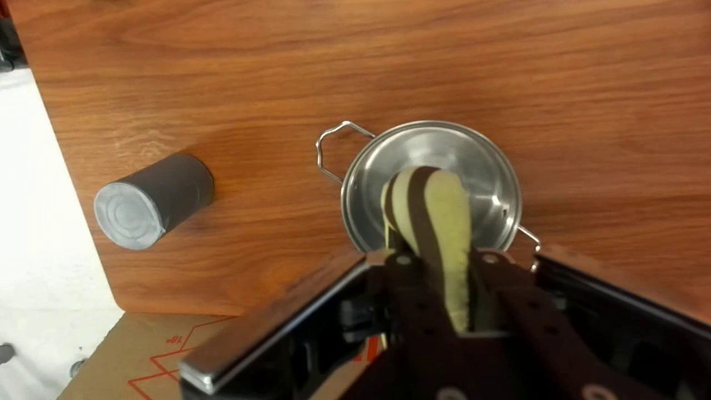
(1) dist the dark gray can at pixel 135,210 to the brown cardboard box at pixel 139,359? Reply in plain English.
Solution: About 16.3 cm apart.
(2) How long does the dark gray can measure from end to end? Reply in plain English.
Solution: 7.4 cm end to end.
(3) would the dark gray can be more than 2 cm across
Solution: yes
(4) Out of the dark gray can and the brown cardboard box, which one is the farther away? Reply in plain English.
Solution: It's the brown cardboard box.
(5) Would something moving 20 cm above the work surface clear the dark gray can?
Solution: yes
